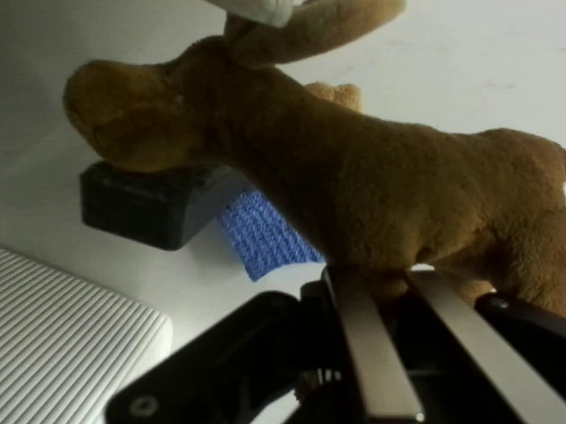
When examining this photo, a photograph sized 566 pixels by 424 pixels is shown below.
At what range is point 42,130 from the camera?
0.325 meters

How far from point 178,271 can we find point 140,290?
0.143 ft

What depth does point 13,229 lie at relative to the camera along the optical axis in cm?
37.3

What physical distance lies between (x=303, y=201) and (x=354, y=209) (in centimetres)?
1.6

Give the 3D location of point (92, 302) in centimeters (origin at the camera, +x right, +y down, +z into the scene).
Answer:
(-15.6, 7.4, 35.3)

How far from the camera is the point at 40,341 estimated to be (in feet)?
1.003

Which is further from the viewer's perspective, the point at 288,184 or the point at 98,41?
the point at 98,41

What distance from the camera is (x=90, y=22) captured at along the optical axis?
283 millimetres

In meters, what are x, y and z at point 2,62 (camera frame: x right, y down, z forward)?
(-0.201, -0.107, 0.310)

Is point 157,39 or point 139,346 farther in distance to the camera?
point 139,346

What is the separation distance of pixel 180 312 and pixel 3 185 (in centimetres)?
17.9

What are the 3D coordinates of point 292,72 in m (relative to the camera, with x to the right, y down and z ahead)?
(0.006, -0.086, 0.269)

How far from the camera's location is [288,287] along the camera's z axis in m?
0.334

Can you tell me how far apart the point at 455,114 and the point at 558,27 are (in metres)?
0.065

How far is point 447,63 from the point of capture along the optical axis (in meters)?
0.248

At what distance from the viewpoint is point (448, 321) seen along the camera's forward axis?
0.316 feet

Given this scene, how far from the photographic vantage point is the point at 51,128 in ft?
1.057

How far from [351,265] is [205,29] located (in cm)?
20.8

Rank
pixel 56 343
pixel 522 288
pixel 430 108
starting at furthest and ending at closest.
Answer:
pixel 56 343 > pixel 430 108 > pixel 522 288

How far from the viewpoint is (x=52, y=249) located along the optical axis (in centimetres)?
37.2

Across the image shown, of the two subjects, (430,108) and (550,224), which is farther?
(430,108)

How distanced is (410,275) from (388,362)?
0.042 m

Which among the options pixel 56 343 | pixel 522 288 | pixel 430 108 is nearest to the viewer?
pixel 522 288
